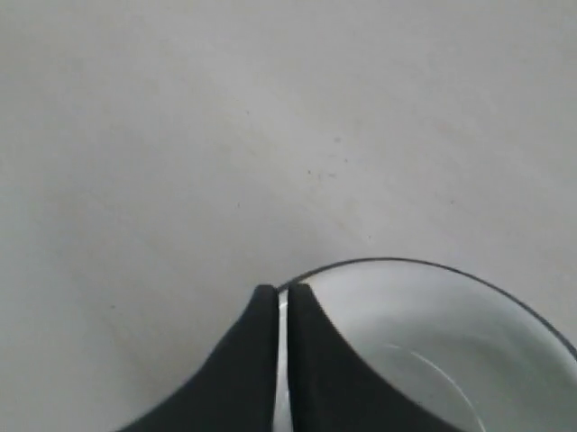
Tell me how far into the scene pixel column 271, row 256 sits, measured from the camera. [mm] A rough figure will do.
about 246 mm
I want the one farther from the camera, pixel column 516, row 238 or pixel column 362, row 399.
pixel column 516, row 238
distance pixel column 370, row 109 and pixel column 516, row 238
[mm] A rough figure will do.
about 120 mm
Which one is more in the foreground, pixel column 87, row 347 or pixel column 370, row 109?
pixel column 87, row 347
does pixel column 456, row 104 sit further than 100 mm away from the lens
yes
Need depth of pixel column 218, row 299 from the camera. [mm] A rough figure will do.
about 236 mm
